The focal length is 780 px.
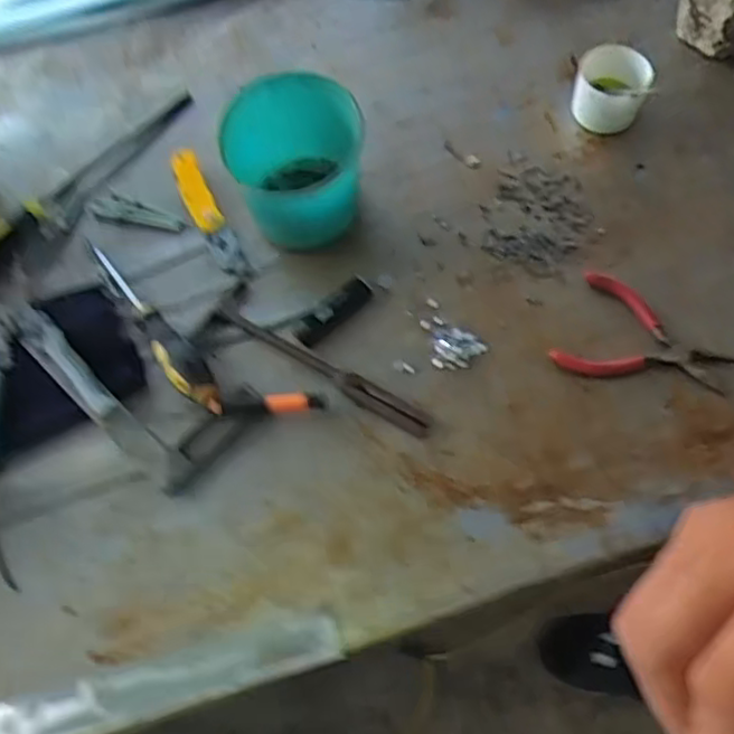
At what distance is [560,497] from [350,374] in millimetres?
201

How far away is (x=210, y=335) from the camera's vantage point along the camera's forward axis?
0.691 m

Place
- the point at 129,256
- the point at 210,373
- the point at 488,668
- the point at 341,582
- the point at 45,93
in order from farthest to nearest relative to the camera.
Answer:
the point at 488,668 > the point at 45,93 > the point at 129,256 > the point at 210,373 > the point at 341,582

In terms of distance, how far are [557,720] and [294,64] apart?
1050 mm

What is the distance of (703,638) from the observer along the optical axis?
0.238 metres

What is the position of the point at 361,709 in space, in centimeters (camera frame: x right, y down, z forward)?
(-0.8, 54.7, 123.9)

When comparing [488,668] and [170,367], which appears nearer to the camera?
[170,367]

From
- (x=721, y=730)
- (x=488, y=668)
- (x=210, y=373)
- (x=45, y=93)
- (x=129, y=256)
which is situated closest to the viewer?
(x=721, y=730)

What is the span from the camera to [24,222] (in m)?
0.735

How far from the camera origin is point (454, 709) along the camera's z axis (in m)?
1.255

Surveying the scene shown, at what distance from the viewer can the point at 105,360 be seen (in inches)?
26.72

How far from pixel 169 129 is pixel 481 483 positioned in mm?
475

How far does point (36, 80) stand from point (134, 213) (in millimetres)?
200

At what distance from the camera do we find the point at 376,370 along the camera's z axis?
0.674 meters

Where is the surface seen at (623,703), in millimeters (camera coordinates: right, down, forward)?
(407, 532, 1231)

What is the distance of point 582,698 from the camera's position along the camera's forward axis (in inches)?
49.01

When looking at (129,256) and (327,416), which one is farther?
(129,256)

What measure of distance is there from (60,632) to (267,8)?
26.03 inches

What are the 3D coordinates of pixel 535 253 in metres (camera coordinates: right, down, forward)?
(0.156, -0.105, 0.721)

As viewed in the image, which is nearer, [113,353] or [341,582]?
[341,582]

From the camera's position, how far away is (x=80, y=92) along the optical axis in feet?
2.689

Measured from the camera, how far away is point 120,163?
2.509 feet

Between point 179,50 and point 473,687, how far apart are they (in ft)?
3.390
